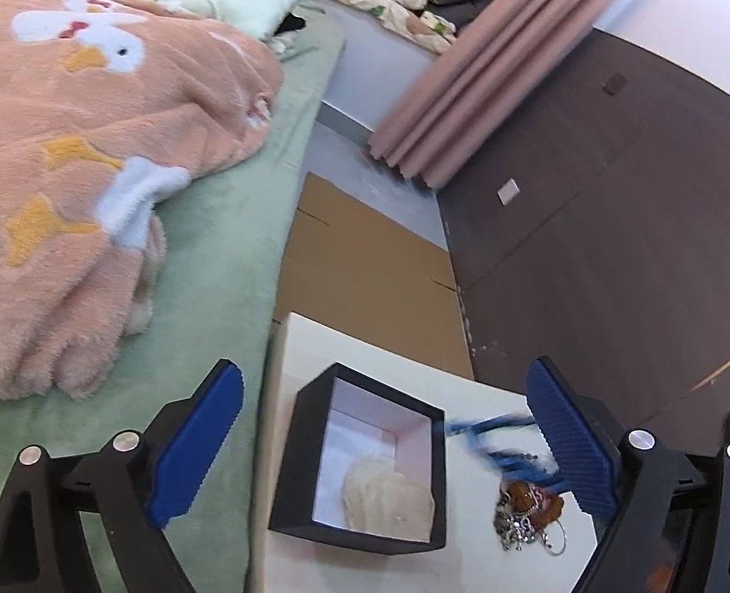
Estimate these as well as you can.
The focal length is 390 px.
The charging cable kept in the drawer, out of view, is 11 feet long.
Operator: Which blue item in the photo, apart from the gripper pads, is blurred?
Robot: The strap-like blue item near the right pad
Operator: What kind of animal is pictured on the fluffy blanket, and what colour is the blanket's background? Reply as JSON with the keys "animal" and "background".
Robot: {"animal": "bird", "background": "peach"}
Operator: I want to know how far the pink curtain seen at (506, 64) is from the camera. Answer in a sentence.
Robot: The estimated depth of the pink curtain seen at (506, 64) from the camera is 127.6cm.
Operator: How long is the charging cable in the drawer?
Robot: The charging cable in the drawer is 11 feet long.
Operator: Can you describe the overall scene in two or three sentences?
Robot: A gripper with blue pads hovers over a pale surface beside a bed, in what looks like a bedroom. On the surface are an open black box and a cluster of small metallic trinkets, while a fluffy blanket lies on the bed. A pink curtain and a dark wall are in the background.
Operator: Given the black box seen at (358, 535) and the green sheet seen at (233, 232), return the one farther from the camera. Answer in a sentence.
Robot: Of the black box seen at (358, 535) and the green sheet seen at (233, 232), the one sitting further away is the green sheet.
